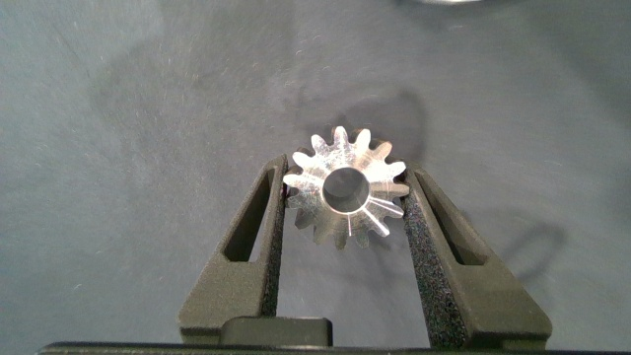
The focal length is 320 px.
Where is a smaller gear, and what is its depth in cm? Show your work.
Location: (317, 201)
Edge pixels: (338, 126), (352, 236)
Size in pixels = √((352 − 338)² + (236 − 126)²) = 111 px
Real size ≈ 3.7 cm
Depth = focal length × real size / size in pixels = 320 × 3.7 / 111 = 10.7 cm
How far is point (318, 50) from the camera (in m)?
0.16
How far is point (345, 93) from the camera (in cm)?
16.2
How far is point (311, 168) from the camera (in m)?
0.10
